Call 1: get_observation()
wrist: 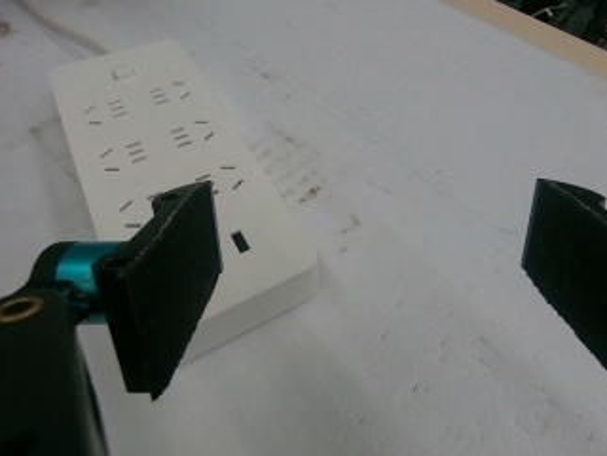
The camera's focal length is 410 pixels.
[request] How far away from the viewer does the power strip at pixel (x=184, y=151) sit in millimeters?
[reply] 232 millimeters
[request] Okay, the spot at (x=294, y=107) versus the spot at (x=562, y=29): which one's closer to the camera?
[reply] the spot at (x=294, y=107)
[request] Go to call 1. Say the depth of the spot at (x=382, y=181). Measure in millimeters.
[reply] 256 millimeters
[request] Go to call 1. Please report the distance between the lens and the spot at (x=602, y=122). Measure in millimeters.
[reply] 286 millimeters
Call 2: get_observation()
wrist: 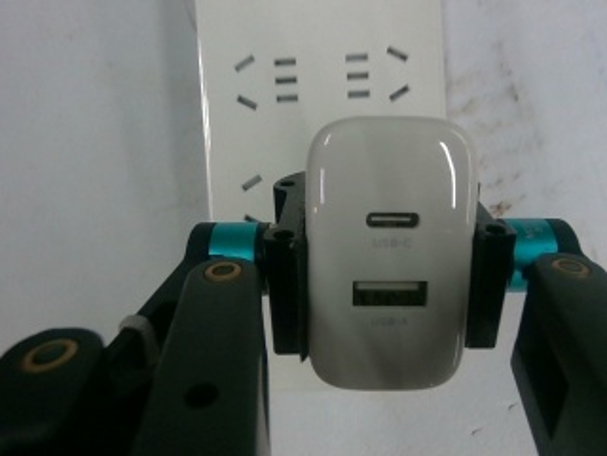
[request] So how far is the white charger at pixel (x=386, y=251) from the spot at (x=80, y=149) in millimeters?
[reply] 156 millimeters
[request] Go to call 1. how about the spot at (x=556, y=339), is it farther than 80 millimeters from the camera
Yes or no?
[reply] yes
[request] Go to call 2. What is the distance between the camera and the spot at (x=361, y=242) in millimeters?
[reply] 86 millimeters
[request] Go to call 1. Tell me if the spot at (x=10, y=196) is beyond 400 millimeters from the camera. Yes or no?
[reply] no
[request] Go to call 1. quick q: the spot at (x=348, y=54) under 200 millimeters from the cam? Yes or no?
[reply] no
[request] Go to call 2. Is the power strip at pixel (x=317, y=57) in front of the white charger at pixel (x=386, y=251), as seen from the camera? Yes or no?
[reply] no
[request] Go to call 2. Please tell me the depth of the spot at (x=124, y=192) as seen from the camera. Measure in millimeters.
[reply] 184 millimeters
